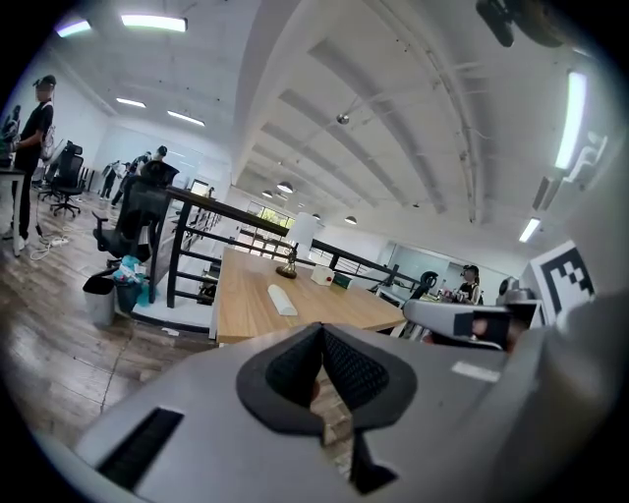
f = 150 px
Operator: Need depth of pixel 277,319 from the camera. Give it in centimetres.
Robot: Roughly 40.5 centimetres
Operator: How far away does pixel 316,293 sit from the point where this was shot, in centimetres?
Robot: Roughly 76.7 centimetres
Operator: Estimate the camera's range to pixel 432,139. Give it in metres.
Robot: Roughly 2.056 metres
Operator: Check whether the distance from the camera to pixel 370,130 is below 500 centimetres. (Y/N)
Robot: Y
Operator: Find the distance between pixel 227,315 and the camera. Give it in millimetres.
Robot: Roughly 324 millimetres
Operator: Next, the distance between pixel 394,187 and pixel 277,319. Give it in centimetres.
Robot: Roughly 532.5 centimetres
